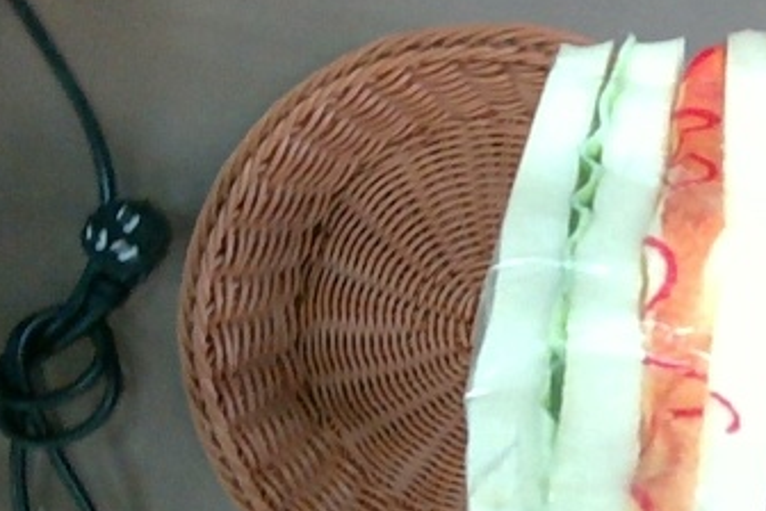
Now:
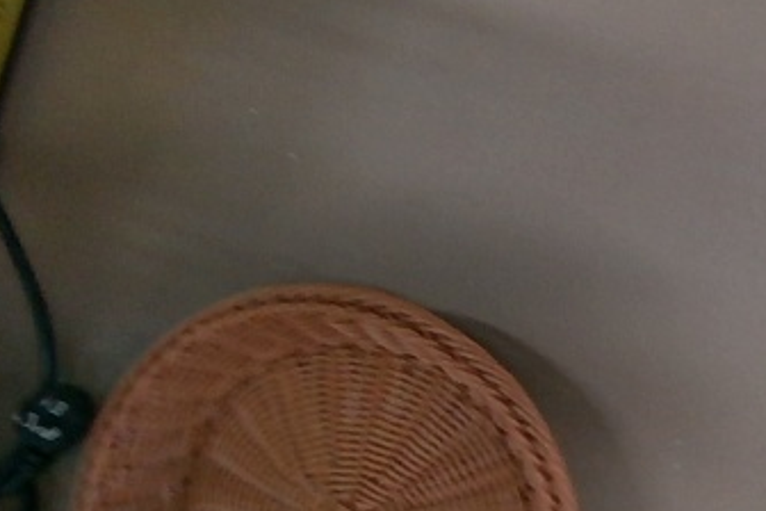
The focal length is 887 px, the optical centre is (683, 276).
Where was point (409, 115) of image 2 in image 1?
out of view
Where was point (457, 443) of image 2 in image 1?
hidden
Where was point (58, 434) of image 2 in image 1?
[135, 255]
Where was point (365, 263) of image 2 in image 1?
[490, 18]
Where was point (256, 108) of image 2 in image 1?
out of view
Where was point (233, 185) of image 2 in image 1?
out of view
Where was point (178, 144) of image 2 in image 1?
out of view
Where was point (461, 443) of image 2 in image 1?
hidden
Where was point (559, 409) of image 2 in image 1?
hidden
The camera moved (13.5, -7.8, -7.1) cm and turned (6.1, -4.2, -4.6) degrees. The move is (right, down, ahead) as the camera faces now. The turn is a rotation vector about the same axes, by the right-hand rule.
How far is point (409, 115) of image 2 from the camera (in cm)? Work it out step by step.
Match in image 1: out of view, so can't triangulate
Depth ≈ 52.0 cm
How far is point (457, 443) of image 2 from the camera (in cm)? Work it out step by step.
Match in image 1: hidden, so can't triangulate
Depth ≈ 50.5 cm
